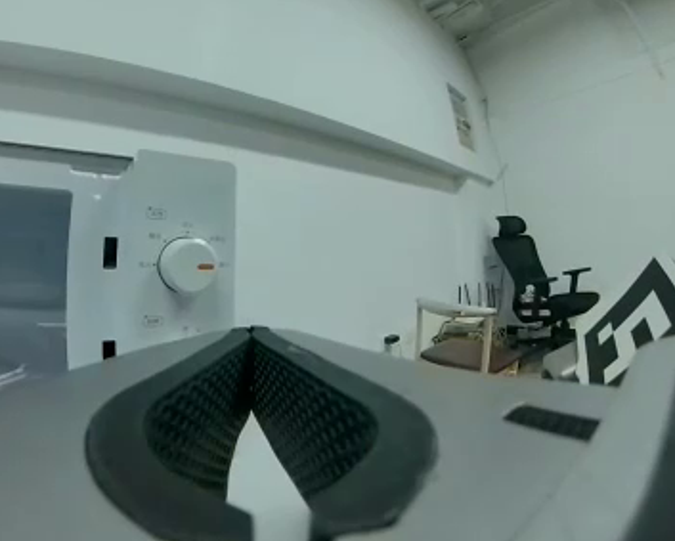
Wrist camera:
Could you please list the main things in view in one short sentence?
A white microwave with a control knob, black gripper fingers, a black office chair, a low wooden-framed seat and a patterned panel are in view.
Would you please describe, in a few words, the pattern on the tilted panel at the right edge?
Bold black-and-white geometric shapes
Is the point at 373,18 less than 3 m away from where the picture was taken? (yes/no)
yes
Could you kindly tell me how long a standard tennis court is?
A standard tennis court is about 23.77 metres (78 feet) long.
what is distance between the point seen at 463,113 and the point at 130,0
roughly 2.49 m
How far from the camera would you say the point at 337,50 is?
roughly 1.13 m
I need to know if the point at 356,234 is closer than 4 m to the camera. (yes/no)
yes
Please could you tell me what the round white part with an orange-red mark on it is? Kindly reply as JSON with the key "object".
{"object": "control knob"}
